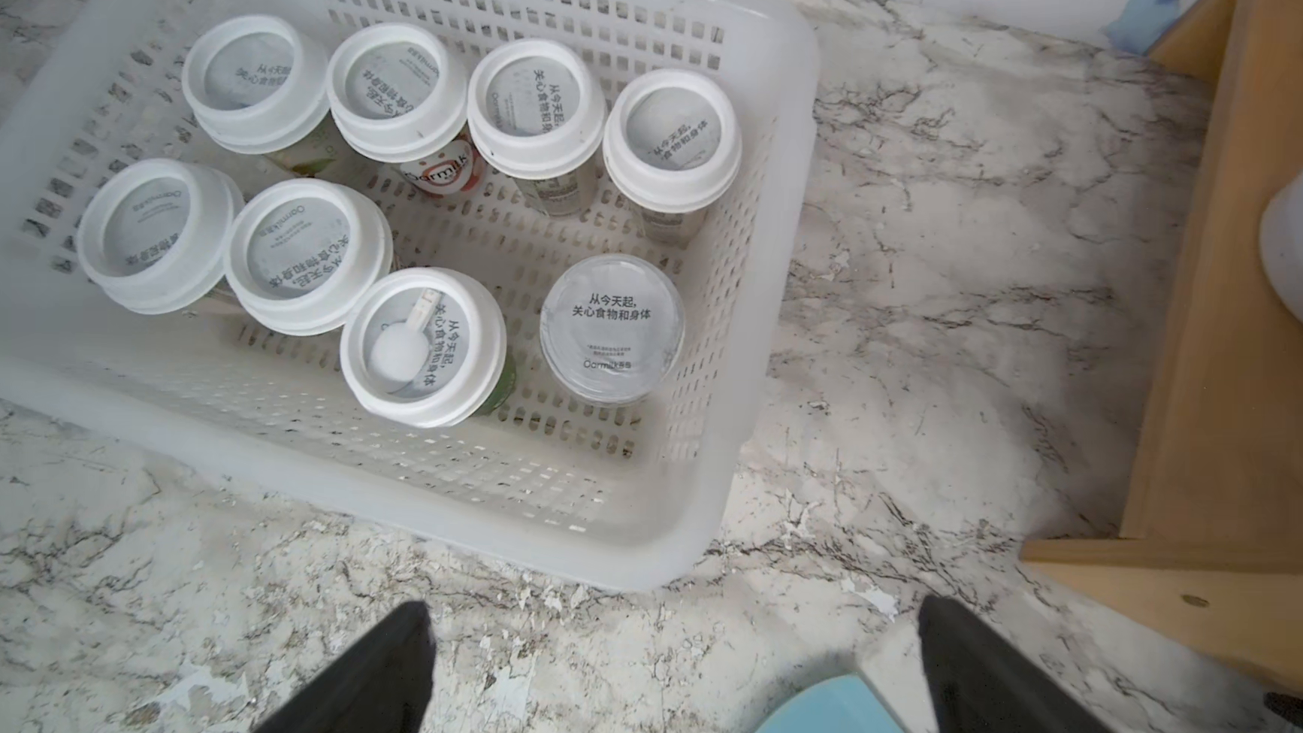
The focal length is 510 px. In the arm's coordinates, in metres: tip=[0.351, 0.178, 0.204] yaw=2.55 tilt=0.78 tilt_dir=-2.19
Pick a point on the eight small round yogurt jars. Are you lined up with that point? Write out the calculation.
Eight small round yogurt jars: pixel (537, 108)
Spot straight below the gripper: (660, 581)
Offset right in the picture ≈ -0.065 m
Offset up in the picture ≈ 0.207 m
Picture right, in the arm's axes = (cos(yaw), sin(yaw)) = (cos(2.55), sin(2.55)) = (-0.830, 0.558)
Picture up, in the arm's axes = (-sin(yaw), cos(yaw)) = (-0.558, -0.830)
Move = offset right * picture right + offset up * picture up = -0.065 * (-0.830, 0.558) + 0.207 * (-0.558, -0.830) = (-0.062, -0.208) m
Target = tip + move = (0.351, 0.178) + (-0.062, -0.208) = (0.289, -0.030) m
Length of the move = sqrt((-0.062)^2 + (-0.208)^2) = 0.217 m
Lined up (within 0.02 m)? 0.217 >= 0.02, so no
